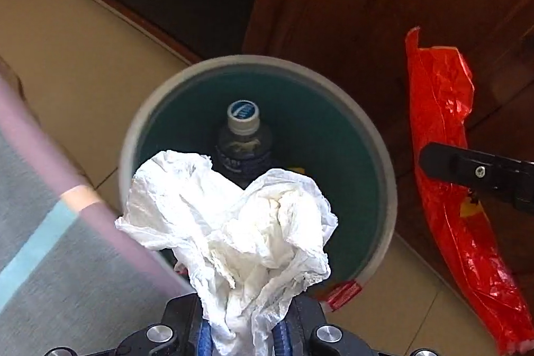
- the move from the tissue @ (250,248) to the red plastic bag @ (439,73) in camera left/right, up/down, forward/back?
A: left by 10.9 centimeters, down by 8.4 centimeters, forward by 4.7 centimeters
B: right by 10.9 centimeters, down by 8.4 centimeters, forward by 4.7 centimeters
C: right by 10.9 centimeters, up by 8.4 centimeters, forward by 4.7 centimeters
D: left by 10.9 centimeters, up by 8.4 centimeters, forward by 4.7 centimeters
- C: right by 10.9 centimeters, up by 8.4 centimeters, forward by 4.7 centimeters
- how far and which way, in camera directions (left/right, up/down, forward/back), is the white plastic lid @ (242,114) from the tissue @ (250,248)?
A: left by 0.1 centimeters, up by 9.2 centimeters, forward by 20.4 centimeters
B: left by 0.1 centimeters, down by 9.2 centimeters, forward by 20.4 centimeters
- A: left by 0.1 centimeters, up by 9.2 centimeters, forward by 20.4 centimeters
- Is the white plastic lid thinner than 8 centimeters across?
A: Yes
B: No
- A: Yes
